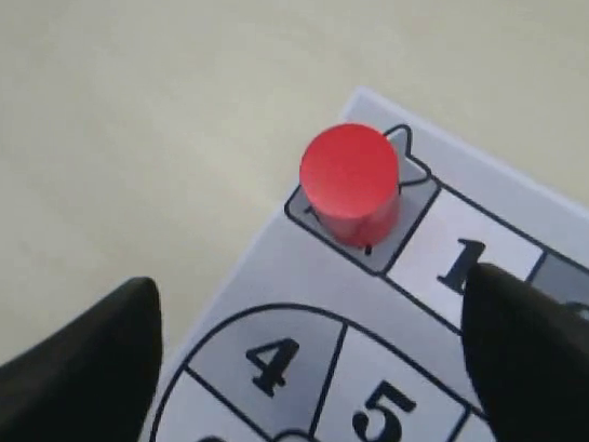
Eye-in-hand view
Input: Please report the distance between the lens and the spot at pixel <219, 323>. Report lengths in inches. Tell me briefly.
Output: Close to 9.2 in.
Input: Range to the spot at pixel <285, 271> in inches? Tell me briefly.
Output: The camera is 9.2 in from the spot at pixel <285, 271>.
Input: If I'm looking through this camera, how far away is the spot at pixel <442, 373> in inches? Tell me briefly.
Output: Somewhere near 8.4 in.
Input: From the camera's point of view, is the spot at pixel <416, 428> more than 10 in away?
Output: no
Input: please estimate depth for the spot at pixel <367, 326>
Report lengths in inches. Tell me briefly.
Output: Roughly 8.8 in from the viewpoint.
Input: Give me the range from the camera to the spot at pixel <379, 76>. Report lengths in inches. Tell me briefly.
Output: It's about 9.7 in away.
